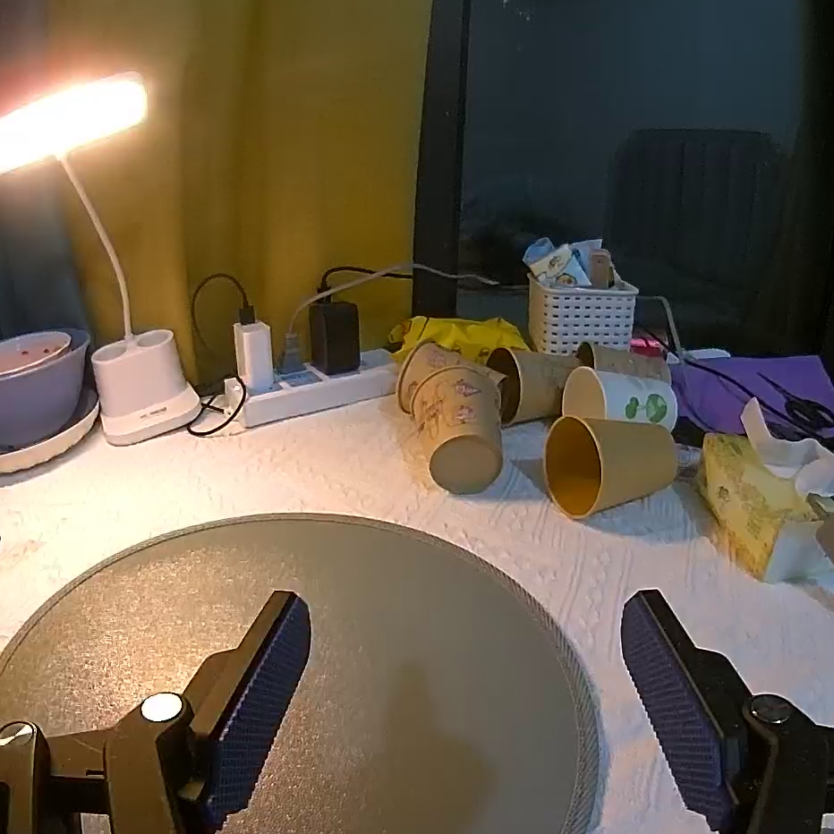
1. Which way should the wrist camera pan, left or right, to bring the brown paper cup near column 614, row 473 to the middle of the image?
right
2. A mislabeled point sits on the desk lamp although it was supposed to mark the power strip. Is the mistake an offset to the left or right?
left
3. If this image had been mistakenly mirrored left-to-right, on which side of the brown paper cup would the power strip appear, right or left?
right
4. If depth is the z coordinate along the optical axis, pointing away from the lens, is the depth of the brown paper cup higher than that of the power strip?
no
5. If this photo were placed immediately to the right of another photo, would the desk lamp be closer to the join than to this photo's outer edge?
yes
